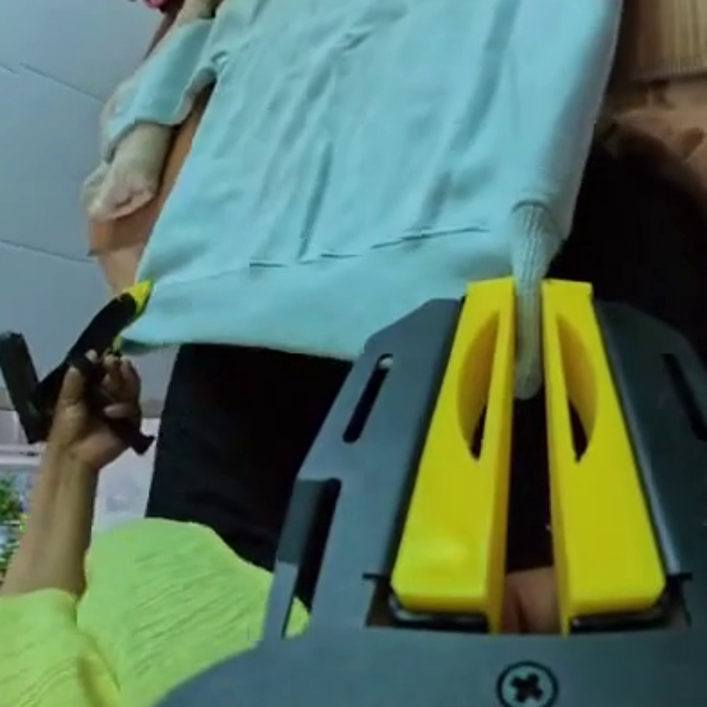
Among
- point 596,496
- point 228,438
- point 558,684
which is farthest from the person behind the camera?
point 228,438

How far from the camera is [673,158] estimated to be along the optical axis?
0.704 feet

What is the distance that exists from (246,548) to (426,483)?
34.1 centimetres

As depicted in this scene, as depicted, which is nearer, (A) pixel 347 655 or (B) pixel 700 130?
(A) pixel 347 655

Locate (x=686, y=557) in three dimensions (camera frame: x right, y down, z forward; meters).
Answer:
(0.042, 0.029, 0.054)

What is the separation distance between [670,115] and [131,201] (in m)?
0.782

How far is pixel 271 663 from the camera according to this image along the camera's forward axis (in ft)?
0.186

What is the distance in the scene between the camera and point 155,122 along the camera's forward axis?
72.0cm

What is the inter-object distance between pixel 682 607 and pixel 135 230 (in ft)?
2.945

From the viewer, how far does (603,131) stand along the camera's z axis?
224 mm

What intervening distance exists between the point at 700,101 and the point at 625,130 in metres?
0.044

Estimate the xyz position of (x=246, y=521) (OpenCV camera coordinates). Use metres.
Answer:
(-0.087, 0.126, 0.388)

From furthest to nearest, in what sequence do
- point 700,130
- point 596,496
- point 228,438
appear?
point 228,438
point 700,130
point 596,496

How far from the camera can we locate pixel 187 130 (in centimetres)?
70.3

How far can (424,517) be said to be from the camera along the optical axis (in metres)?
0.072

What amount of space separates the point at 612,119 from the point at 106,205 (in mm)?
828

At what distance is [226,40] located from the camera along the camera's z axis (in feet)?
2.076

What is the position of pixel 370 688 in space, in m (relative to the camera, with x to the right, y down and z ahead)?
(-0.001, 0.037, 0.051)

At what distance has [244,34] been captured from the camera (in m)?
0.588

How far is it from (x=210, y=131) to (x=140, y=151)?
0.238 meters

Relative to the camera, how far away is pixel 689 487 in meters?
0.061

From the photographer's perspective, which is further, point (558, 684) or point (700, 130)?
point (700, 130)
